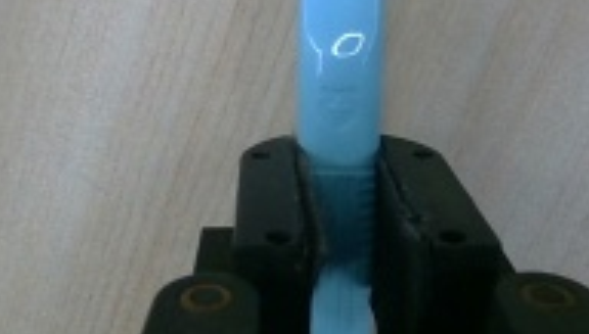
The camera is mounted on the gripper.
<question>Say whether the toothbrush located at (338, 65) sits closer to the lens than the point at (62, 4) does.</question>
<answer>yes</answer>
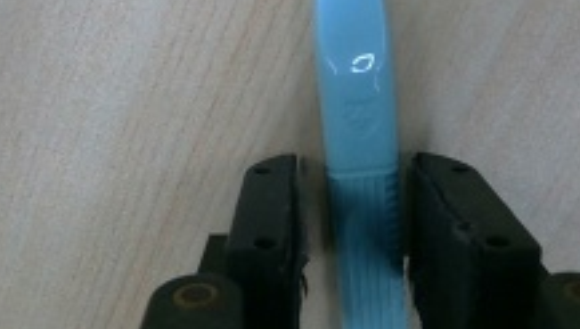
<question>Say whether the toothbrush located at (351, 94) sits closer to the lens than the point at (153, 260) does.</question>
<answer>yes</answer>
